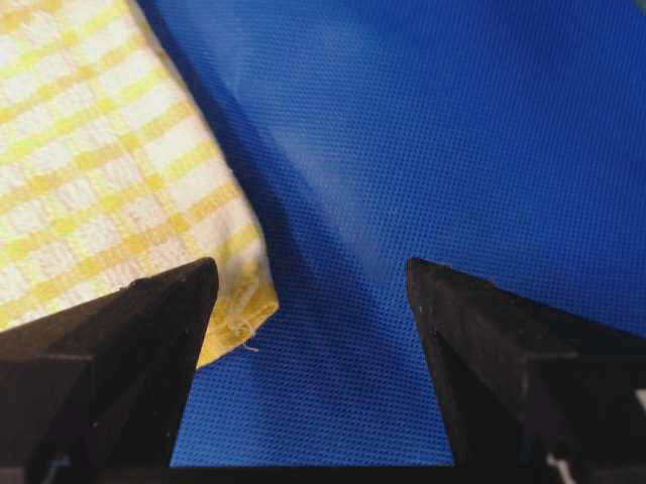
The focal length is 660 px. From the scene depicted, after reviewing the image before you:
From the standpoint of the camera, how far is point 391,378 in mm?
182

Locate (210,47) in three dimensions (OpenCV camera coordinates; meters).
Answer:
(-0.034, -0.064, 0.206)

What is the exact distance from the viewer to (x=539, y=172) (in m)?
0.198

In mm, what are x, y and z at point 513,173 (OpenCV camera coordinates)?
(59, -23, 198)

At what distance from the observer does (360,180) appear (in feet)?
0.644

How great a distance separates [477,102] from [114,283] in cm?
12.0

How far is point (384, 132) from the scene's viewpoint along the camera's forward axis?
0.200 meters

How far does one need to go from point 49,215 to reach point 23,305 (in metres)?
0.025

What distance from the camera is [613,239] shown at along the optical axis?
0.639ft

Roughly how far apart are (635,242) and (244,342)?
11.9 centimetres

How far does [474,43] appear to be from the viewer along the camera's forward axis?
0.208m

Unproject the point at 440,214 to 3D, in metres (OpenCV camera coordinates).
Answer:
(0.037, -0.011, 0.197)

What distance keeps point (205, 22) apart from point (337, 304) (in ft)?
0.325

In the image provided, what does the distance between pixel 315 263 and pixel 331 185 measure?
0.080 feet

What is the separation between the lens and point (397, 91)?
203mm

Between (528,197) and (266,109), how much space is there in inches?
3.28

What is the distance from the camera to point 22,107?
188 millimetres

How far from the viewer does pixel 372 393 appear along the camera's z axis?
0.181 meters
